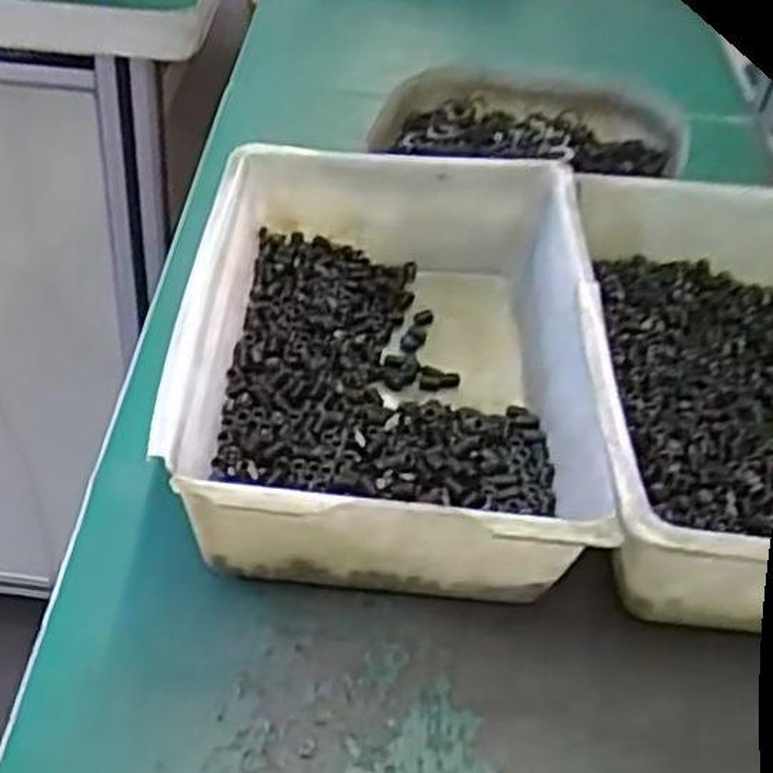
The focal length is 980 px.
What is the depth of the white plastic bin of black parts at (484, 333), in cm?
34.5
